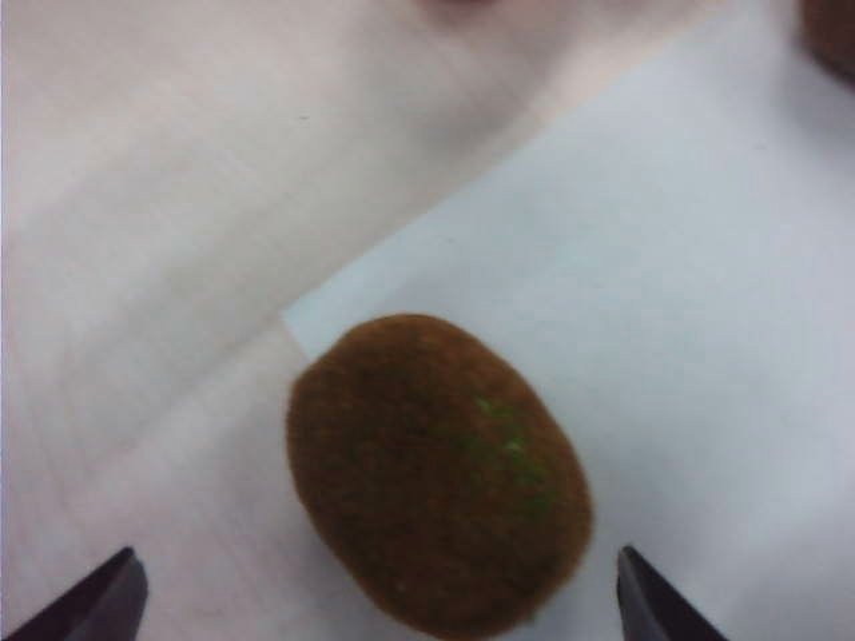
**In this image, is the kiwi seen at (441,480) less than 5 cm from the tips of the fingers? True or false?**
true

